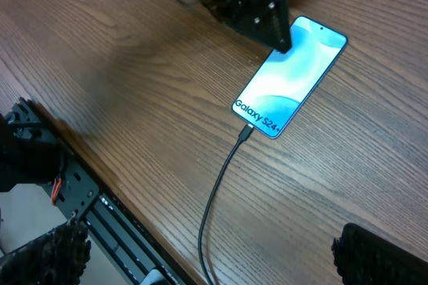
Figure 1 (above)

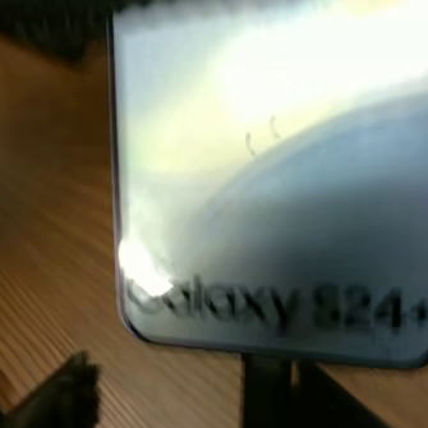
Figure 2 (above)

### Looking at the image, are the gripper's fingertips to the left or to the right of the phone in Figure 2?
left

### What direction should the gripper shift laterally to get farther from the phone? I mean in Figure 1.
left

